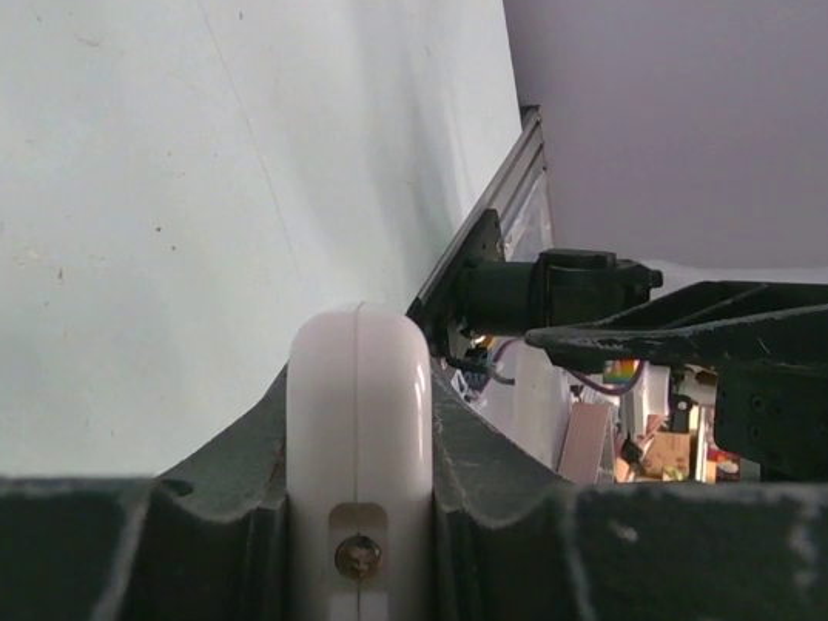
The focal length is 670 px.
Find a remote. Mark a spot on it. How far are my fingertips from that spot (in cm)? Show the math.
Where the fingertips would meet: at (368, 364), depth ~ 14.9 cm
Remote: at (361, 358), depth ~ 7.8 cm
Forward = object depth - fingertip depth = 7.8 - 14.9 = -7.1 cm
Right of the fingertips ~ 0.0 cm
Down from the fingertips ~ -1.0 cm
Straight-line distance = sqrt(forward**2 + right**2 + down**2) = sqrt((-7.1)**2 + 0.0**2 + (-1.0)**2) = 7.2 cm
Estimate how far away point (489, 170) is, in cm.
63.6
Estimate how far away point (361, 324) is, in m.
0.08
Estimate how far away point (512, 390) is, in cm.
70.4
